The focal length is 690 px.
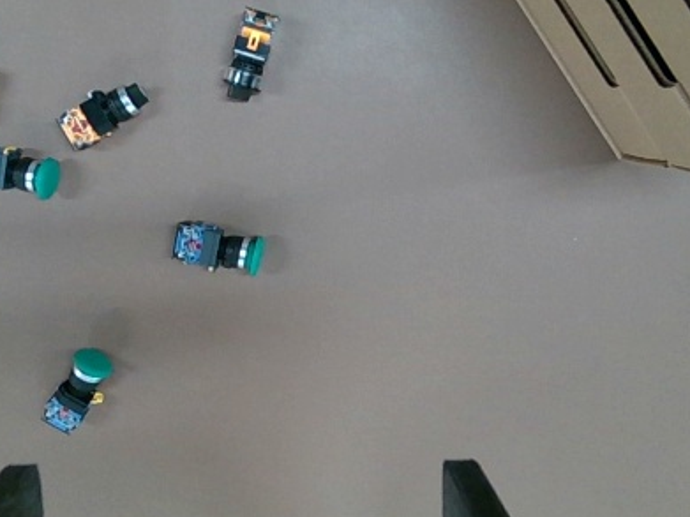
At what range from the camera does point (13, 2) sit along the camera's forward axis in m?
0.570

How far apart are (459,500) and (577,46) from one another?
49.0 cm

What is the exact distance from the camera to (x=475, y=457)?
0.698 metres

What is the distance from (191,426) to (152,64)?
0.349 metres

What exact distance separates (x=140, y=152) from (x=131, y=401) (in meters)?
0.245

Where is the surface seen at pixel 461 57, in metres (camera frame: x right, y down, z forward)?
(0.102, -0.178, 0.606)

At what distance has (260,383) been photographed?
667mm

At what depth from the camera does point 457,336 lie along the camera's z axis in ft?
2.191

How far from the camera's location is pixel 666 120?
49.8 centimetres

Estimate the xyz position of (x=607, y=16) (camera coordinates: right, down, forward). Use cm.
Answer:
(17.9, -16.5, 47.2)

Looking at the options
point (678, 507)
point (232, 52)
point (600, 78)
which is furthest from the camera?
point (678, 507)

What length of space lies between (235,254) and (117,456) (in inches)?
9.76

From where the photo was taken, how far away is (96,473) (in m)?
0.678

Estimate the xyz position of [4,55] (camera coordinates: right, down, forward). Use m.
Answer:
(-0.305, -0.182, 0.579)

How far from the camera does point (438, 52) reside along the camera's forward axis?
604 mm

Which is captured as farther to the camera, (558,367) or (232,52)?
(558,367)

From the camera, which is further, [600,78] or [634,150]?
[634,150]

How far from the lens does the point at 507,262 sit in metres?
0.654

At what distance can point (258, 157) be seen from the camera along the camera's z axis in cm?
61.6

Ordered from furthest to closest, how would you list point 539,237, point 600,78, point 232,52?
point 539,237, point 232,52, point 600,78

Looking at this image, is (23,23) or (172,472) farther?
(172,472)

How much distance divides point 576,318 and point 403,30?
1.033ft

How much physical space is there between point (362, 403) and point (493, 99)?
1.023 ft
